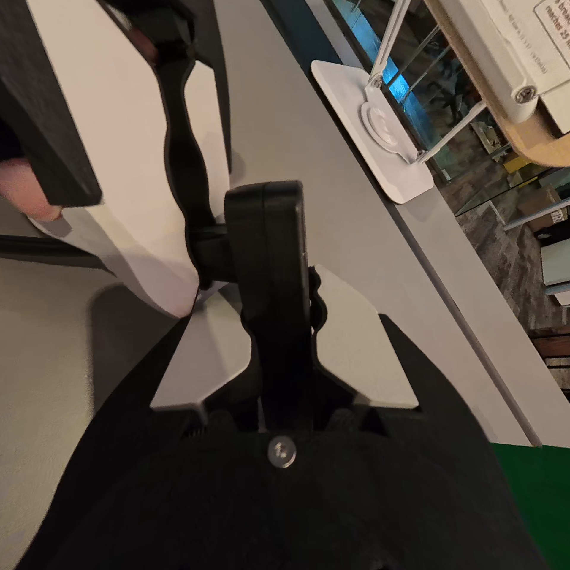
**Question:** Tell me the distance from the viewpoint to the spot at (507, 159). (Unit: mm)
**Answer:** 3729

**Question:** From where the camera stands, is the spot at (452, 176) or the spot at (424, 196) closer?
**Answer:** spot at (424, 196)

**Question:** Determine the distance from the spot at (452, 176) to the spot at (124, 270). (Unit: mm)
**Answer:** 3344

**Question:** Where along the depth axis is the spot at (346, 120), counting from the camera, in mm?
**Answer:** 314

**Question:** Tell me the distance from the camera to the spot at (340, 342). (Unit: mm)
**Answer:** 82

